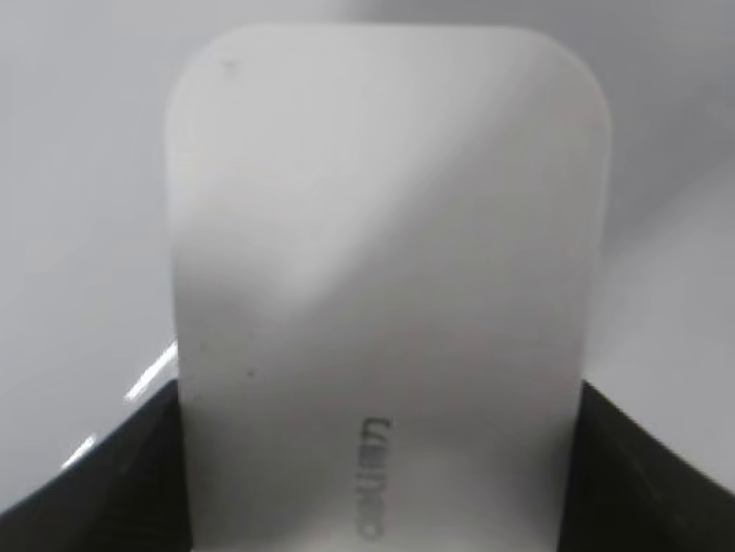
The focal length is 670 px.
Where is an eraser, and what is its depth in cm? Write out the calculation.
Position in the image: (383, 293)
Edges: (177, 330), (585, 330)
Apparent size = 585 - 177 = 408 px
True size ~ 5.9 cm
Depth = focal length * true size / apparent size = 670 * 5.9 / 408 = 9.7 cm
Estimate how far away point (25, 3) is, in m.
0.20
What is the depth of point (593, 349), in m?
0.22
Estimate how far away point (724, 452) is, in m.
0.22
